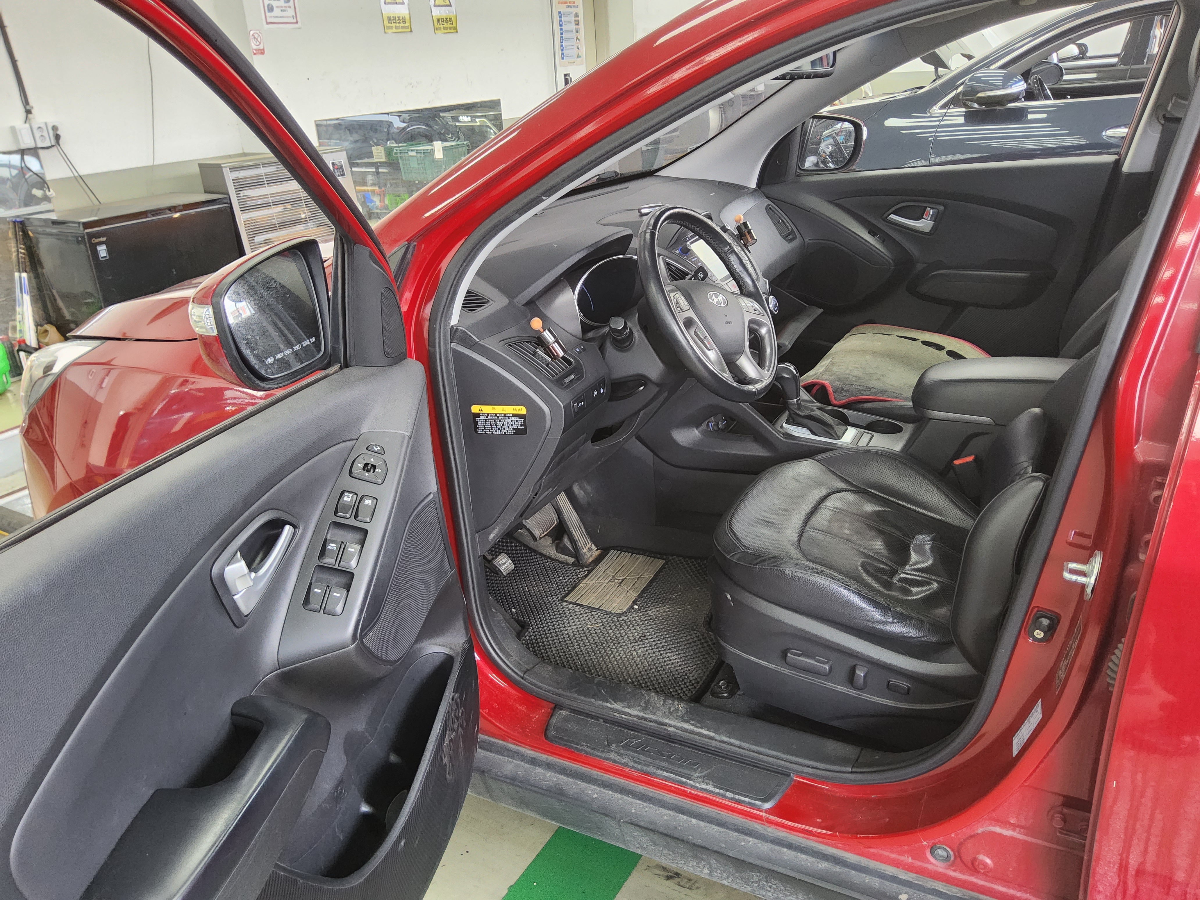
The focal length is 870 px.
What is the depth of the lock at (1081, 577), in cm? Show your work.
Opposite edges: (1099, 550), (1085, 600)
Actual size ≈ 5.5 cm
Size in the image = √((1099 - 1085)² + (600 - 550)²) = 52 px
Distance from the camera = focal length × actual size / size in the image = 870 × 5.5 / 52 = 92.0 cm
